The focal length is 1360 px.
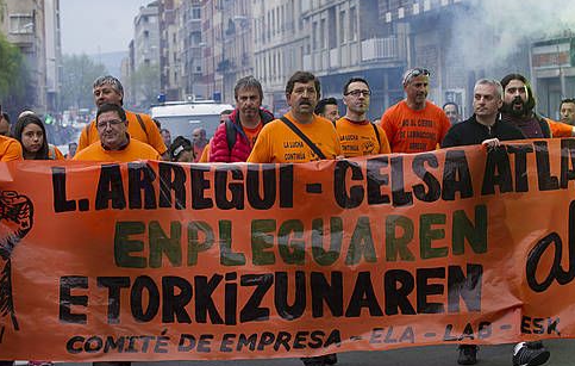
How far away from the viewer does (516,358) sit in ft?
26.5

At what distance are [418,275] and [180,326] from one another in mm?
1480

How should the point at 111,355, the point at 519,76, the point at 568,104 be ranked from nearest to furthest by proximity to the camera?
the point at 111,355 → the point at 519,76 → the point at 568,104

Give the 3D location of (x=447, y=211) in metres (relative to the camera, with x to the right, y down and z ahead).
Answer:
(0.99, 0.18, 8.44)

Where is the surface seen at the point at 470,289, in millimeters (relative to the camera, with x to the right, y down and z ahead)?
(1121, 648, 8308)

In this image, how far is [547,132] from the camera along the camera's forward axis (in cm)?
958

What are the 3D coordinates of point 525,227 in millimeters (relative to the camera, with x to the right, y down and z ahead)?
(1476, 273, 8413)

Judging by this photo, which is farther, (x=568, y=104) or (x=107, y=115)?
(x=568, y=104)

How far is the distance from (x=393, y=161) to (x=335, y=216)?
518mm

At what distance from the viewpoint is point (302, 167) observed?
27.8ft

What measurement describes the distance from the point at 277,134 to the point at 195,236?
91 centimetres

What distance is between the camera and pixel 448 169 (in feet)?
27.9

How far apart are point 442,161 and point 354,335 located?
4.04 ft

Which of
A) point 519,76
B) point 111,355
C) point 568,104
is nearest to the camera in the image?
point 111,355

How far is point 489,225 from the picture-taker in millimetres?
8436

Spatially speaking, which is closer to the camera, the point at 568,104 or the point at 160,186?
the point at 160,186

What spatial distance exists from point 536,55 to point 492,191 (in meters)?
23.2

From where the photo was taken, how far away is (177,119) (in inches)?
922

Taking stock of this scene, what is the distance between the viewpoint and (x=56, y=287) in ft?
27.0

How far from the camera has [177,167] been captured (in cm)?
845

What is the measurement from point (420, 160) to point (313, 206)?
74cm

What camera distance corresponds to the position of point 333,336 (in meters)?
8.20

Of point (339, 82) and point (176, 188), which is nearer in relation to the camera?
point (176, 188)
